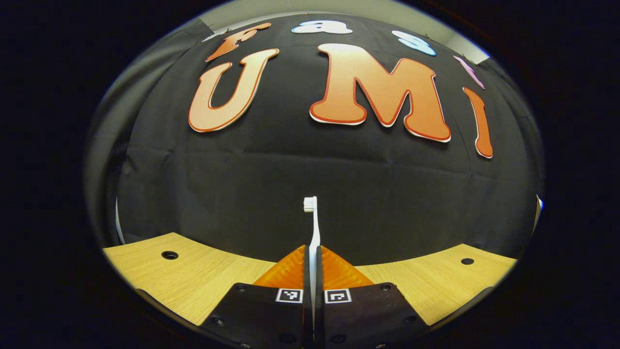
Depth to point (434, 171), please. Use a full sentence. The estimated depth of point (434, 171) from the camera is 30.4 centimeters.
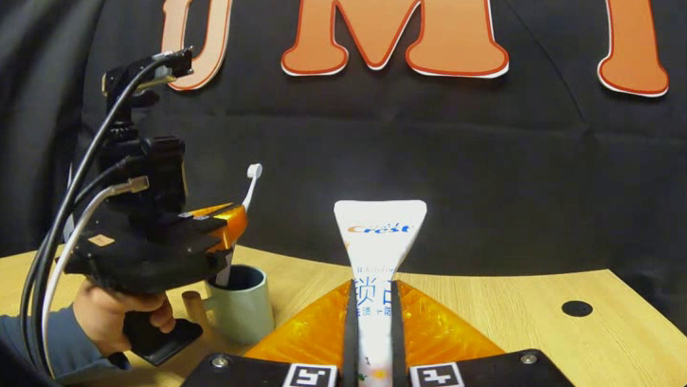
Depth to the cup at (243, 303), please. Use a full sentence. The estimated depth of the cup at (243, 303) from the camera is 30.1 centimeters.
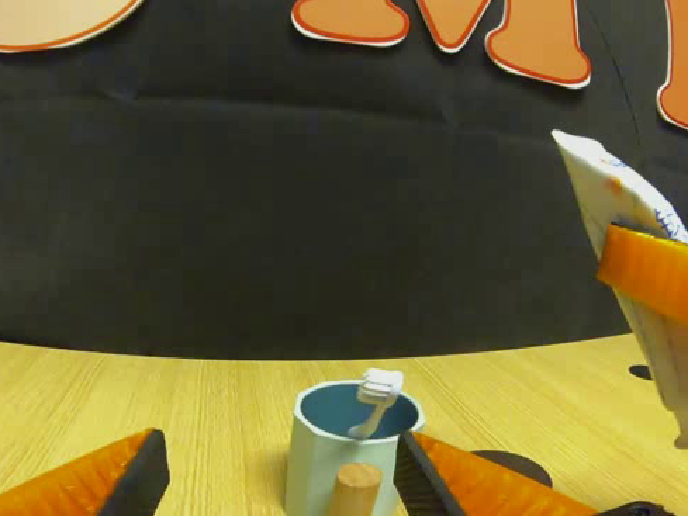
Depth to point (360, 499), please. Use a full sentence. The estimated depth of point (360, 499) from the camera is 18.6 centimeters.
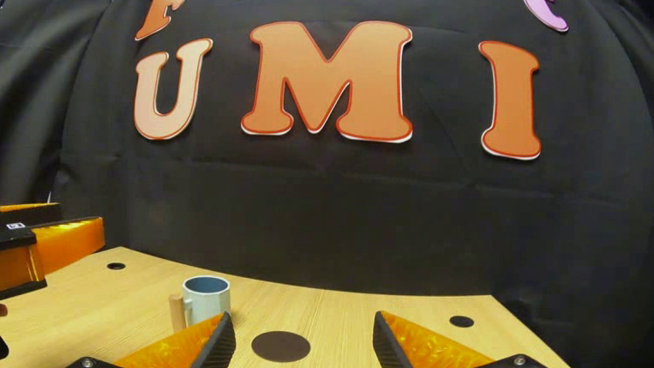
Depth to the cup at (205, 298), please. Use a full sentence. The estimated depth of the cup at (205, 298) from the camera is 32.7 centimeters.
